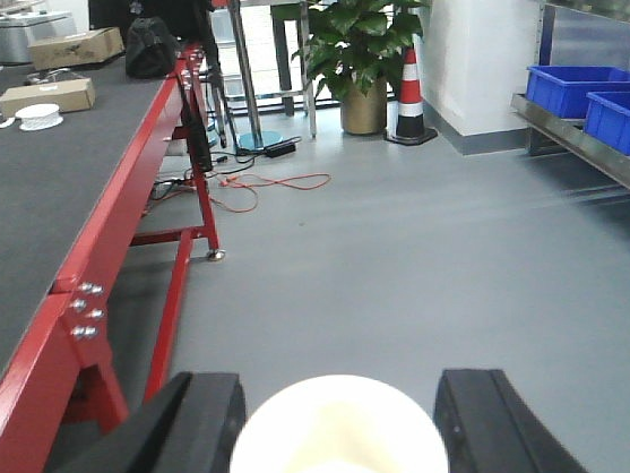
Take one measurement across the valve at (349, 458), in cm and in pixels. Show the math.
Actual span ≈ 4.1 cm
Edge pixels: (231, 458), (447, 458)
Span in pixels = 447 - 231 = 216 px
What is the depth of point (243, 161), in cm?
313.5
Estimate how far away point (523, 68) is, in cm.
276.6
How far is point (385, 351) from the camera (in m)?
1.734
